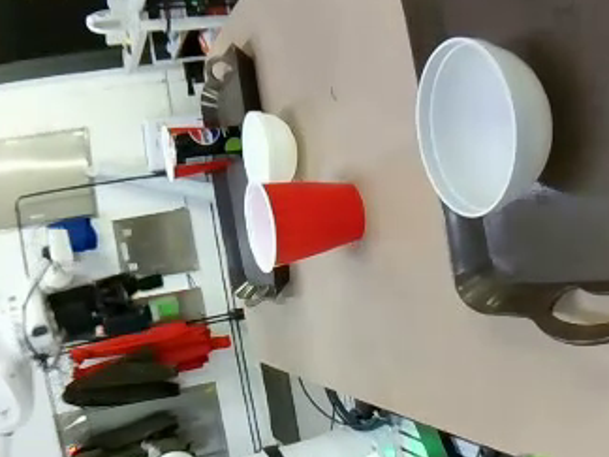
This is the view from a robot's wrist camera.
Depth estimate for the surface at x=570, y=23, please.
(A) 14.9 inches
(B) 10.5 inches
A

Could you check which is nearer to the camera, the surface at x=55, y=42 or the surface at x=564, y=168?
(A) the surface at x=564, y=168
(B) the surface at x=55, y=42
A

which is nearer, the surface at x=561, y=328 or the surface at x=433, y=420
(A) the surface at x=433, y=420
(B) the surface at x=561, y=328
B

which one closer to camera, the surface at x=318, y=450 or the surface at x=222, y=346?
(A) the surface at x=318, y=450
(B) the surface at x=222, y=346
A

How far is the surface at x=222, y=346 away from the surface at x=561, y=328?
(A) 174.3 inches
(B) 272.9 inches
A

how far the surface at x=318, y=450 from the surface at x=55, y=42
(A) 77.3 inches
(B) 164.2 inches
B

